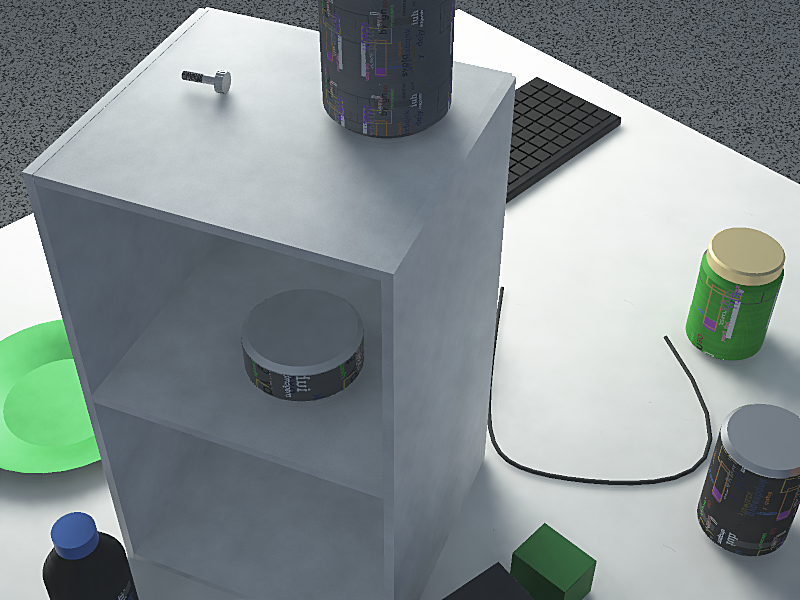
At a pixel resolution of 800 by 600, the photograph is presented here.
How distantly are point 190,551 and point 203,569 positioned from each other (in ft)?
0.07

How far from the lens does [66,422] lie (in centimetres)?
102.7

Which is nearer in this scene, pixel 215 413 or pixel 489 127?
pixel 489 127

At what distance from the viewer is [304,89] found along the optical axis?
0.73m

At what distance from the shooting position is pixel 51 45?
3050 millimetres

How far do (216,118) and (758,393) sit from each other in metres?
0.60

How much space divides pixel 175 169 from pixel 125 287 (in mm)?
157

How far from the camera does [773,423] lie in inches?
34.99

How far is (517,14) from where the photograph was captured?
3.18 meters

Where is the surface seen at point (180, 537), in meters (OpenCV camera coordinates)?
(-0.179, 0.193, 0.933)

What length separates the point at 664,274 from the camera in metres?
1.18

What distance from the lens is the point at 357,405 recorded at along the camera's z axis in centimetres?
78.6

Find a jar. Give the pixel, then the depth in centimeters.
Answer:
(735, 293), 102.7 centimeters

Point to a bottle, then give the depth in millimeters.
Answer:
(86, 563), 783 millimeters

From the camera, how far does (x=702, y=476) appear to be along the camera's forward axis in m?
0.99

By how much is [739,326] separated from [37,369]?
65.3 centimetres

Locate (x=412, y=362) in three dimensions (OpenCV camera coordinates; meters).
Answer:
(0.007, 0.037, 0.685)

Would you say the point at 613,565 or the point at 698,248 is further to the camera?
the point at 698,248

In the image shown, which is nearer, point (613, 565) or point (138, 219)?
point (138, 219)
